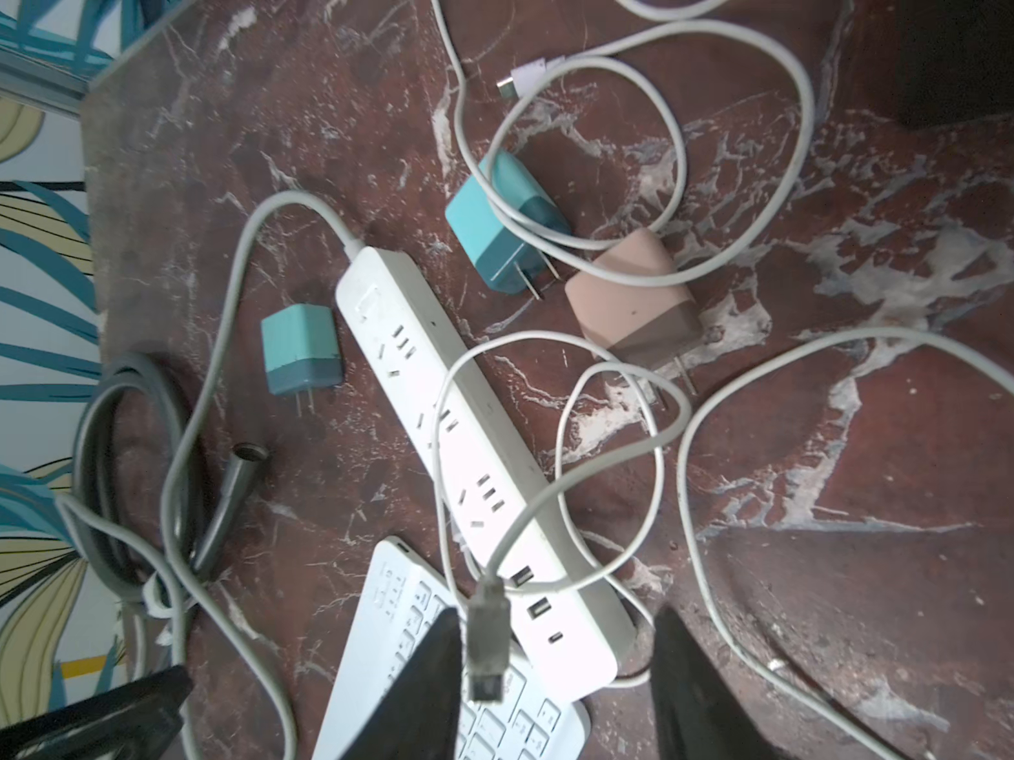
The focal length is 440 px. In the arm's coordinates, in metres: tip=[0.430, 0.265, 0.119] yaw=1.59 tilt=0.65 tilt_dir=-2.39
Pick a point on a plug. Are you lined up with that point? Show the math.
Plug: at (489, 627)
Going straight down, the gripper lands at: (556, 629)
Error right in the image ~ -0.003 m
Error up in the image ~ 0.010 m
Image right, in the arm's axes = (cos(yaw), sin(yaw)) = (cos(1.59), sin(1.59)) = (-0.019, 1.000)
Image up, in the arm's axes = (-sin(yaw), cos(yaw)) = (-1.000, -0.019)
Move = error right * image right + error up * image up = -0.003 * (-0.019, 1.000) + 0.010 * (-1.000, -0.019) = (-0.010, -0.003) m
Target = tip + move = (0.430, 0.265) + (-0.010, -0.003) = (0.420, 0.262) m
Distance to move = sqrt((-0.010)**2 + (-0.003)**2) = 0.010 m
Lined up (within 0.02 m)? 0.010 < 0.02, so yes
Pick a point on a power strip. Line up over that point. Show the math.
Power strip: at (575, 631)
Going straight down, the gripper lands at: (556, 629)
Error right in the image ~ -0.033 m (measured parallel to the ground, though from here the point appears right of the landing spot)
Error up in the image ~ -0.046 m
Image right, in the arm's axes = (cos(yaw), sin(yaw)) = (cos(1.59), sin(1.59)) = (-0.019, 1.000)
Image up, in the arm's axes = (-sin(yaw), cos(yaw)) = (-1.000, -0.019)
Move = error right * image right + error up * image up = -0.033 * (-0.019, 1.000) + (-0.046) * (-1.000, -0.019) = (0.047, -0.032) m
Target = tip + move = (0.430, 0.265) + (0.047, -0.032) = (0.477, 0.233) m
Distance to move = sqrt(0.047**2 + (-0.032)**2) = 0.057 m
Already lined up (within 0.02 m)? 0.057 >= 0.02, so no
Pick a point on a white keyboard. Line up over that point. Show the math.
White keyboard: at (523, 735)
Going straight down, the gripper lands at: (556, 629)
Error right in the image ~ -0.073 m
Error up in the image ~ -0.119 m
Image right, in the arm's axes = (cos(yaw), sin(yaw)) = (cos(1.59), sin(1.59)) = (-0.019, 1.000)
Image up, in the arm's axes = (-sin(yaw), cos(yaw)) = (-1.000, -0.019)
Move = error right * image right + error up * image up = -0.073 * (-0.019, 1.000) + (-0.119) * (-1.000, -0.019) = (0.120, -0.071) m
Target = tip + move = (0.430, 0.265) + (0.120, -0.071) = (0.550, 0.194) m
Distance to move = sqrt(0.120**2 + (-0.071)**2) = 0.139 m
Already lined up (within 0.02 m)? 0.139 >= 0.02, so no
